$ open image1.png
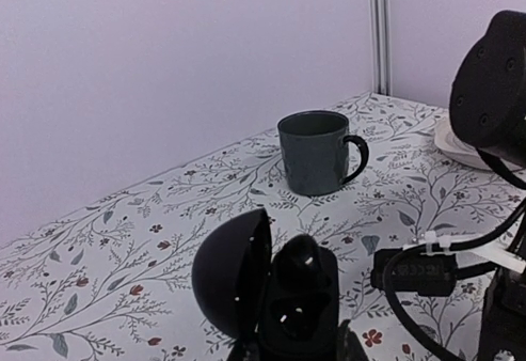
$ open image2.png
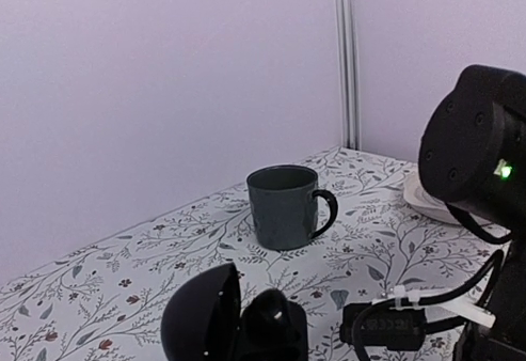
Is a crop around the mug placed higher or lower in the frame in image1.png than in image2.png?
Higher.
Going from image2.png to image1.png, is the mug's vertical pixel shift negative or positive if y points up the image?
Positive.
